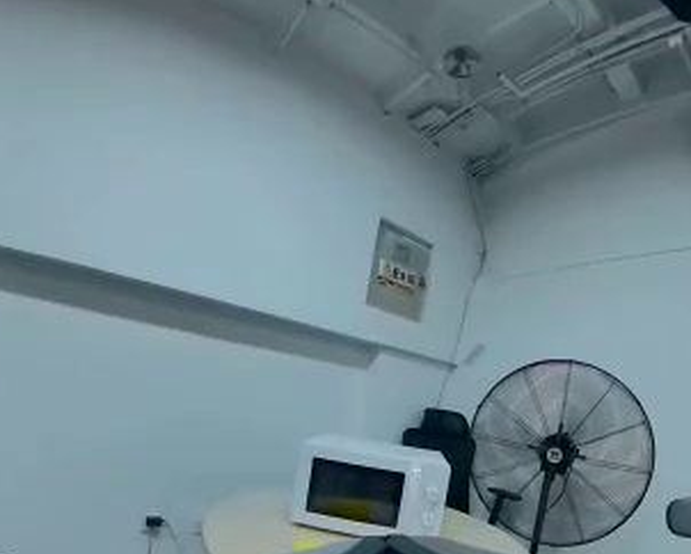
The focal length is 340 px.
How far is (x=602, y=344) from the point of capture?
157.0 cm

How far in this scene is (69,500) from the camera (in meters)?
1.095

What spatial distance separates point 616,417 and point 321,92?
7.413 ft

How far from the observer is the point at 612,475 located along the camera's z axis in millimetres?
949

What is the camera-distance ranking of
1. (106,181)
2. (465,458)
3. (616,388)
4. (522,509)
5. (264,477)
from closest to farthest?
(616,388)
(522,509)
(106,181)
(264,477)
(465,458)

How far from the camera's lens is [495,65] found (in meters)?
1.975

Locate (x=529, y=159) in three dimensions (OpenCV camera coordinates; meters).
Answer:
(1.340, -0.940, 2.435)

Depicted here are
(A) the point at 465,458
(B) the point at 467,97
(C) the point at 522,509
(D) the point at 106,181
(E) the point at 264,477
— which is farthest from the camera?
(B) the point at 467,97

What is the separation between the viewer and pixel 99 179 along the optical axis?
1364mm

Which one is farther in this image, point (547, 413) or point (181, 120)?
point (181, 120)

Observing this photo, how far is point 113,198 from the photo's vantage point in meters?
1.381

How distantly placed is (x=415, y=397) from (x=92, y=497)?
1862 millimetres

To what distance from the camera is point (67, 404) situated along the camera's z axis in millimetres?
1214

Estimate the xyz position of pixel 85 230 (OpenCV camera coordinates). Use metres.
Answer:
(-1.059, -0.242, 1.297)

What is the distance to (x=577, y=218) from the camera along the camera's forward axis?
1.977m

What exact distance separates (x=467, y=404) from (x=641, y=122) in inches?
86.28

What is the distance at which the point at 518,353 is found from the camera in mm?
1982

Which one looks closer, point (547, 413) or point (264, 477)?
point (547, 413)

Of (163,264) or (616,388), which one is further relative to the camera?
(163,264)

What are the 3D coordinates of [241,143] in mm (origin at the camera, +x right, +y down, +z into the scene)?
(-515, -680, 1740)

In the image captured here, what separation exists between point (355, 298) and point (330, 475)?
3.779ft

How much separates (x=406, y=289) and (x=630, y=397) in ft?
4.567

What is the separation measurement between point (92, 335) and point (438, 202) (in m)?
2.188
